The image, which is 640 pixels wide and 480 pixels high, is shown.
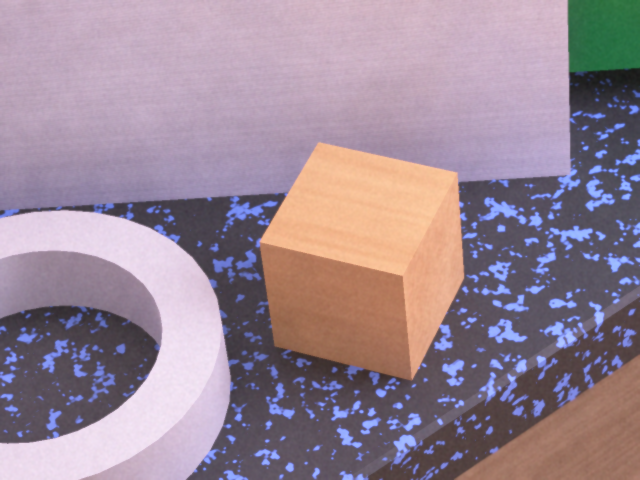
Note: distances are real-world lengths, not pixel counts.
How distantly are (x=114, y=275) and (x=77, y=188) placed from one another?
54mm

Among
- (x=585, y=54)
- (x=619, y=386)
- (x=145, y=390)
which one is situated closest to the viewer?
(x=145, y=390)

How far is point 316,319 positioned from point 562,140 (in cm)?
10.6

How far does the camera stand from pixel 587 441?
68.05 inches

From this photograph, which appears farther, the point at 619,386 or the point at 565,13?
the point at 619,386

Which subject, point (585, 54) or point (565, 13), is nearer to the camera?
point (565, 13)

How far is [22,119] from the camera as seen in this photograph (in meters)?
0.754

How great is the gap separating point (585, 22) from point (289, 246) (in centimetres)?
13.4

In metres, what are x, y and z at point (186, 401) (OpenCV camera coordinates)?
(-0.038, 0.045, 0.684)

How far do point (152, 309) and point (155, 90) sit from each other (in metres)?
0.071

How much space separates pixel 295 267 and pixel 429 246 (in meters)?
0.039

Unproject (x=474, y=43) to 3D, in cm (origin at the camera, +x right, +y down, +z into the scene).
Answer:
(4.6, -5.9, 73.3)

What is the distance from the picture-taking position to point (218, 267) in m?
0.755

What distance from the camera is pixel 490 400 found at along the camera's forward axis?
0.712m

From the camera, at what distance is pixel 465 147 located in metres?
0.763

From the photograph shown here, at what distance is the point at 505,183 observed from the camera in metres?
0.771

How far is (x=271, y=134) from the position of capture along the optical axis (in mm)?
759

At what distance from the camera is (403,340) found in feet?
2.308

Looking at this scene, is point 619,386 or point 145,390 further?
point 619,386

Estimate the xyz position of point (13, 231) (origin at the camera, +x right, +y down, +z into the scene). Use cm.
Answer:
(-9.3, -0.3, 74.0)

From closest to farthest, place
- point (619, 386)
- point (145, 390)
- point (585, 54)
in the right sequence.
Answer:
point (145, 390) → point (585, 54) → point (619, 386)

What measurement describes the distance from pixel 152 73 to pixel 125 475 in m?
0.134

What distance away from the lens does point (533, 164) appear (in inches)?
30.23
